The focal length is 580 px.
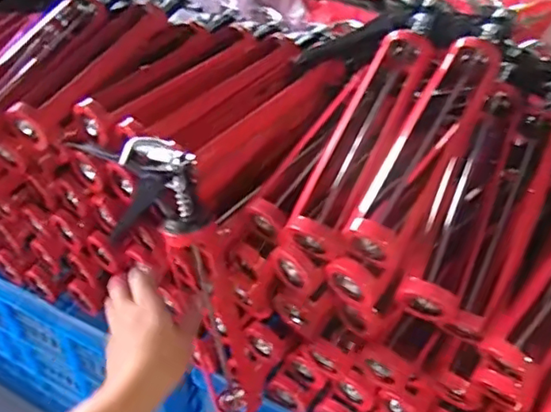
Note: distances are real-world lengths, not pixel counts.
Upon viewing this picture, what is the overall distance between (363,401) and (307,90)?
346 mm

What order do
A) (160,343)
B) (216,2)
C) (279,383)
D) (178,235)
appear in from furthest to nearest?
(216,2) > (279,383) > (178,235) > (160,343)

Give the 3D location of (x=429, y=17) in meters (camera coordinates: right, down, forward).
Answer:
(0.161, -0.197, 0.614)

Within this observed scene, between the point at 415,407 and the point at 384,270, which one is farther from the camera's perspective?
the point at 415,407

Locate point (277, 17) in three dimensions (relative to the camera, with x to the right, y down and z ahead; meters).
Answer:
(0.002, -0.259, 0.800)

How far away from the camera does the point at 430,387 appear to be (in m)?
0.593

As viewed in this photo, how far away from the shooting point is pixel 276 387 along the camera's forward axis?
665mm

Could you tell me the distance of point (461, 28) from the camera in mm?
613

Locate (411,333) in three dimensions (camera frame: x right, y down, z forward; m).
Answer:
(0.138, 0.130, 0.588)

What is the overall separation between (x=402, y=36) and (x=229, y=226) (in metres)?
0.262

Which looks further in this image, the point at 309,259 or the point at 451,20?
the point at 451,20

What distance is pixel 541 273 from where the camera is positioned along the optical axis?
0.510 meters

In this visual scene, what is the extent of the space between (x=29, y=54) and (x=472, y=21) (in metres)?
0.514

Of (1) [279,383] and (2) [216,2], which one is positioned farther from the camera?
(2) [216,2]

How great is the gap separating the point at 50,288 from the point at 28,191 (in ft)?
0.445

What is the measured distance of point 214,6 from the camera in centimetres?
79.3

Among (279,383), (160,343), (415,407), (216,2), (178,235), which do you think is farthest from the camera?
(216,2)

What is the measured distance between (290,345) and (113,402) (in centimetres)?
24.2

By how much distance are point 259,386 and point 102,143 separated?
31.9 cm

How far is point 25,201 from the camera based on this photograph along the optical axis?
2.320 feet

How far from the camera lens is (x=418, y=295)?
0.498 metres

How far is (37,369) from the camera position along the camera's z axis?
91.5 centimetres

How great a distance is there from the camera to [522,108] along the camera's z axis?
0.596 meters
